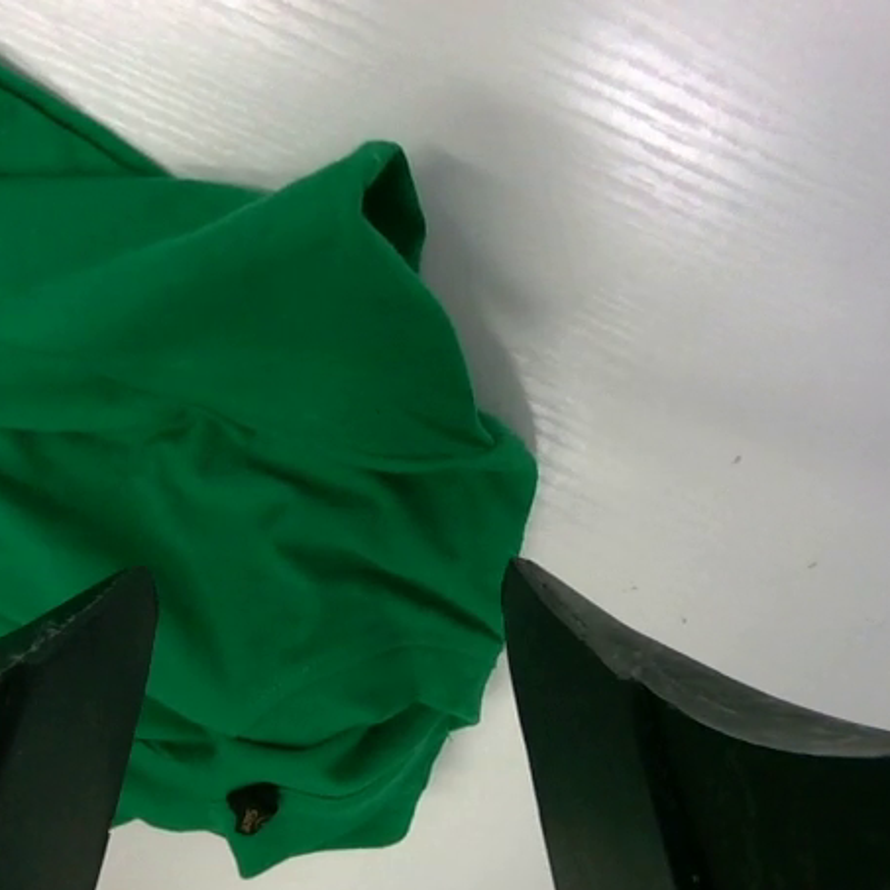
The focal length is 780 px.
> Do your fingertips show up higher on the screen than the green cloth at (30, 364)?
No.
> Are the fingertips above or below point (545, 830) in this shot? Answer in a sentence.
The fingertips appear above point (545, 830) in the shot.
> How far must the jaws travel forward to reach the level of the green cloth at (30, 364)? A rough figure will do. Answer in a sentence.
Depth-wise, along the approach, the green cloth at (30, 364) lies in front of the fingers by 9 centimetres.
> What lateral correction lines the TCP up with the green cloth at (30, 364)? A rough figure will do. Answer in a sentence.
Centering the tool tip on the green cloth at (30, 364) calls for a sideways translation of 9 centimetres left.
